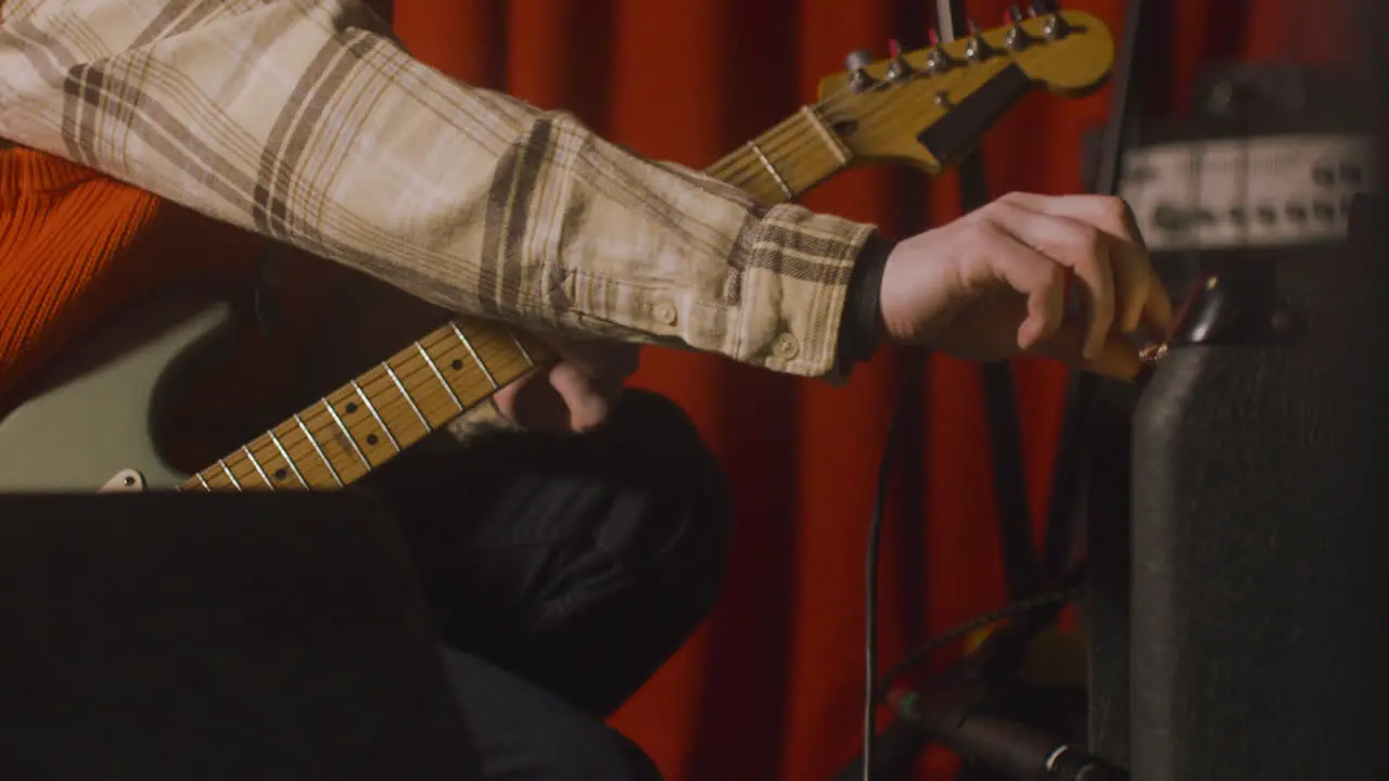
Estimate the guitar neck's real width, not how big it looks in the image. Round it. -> 0.04 m
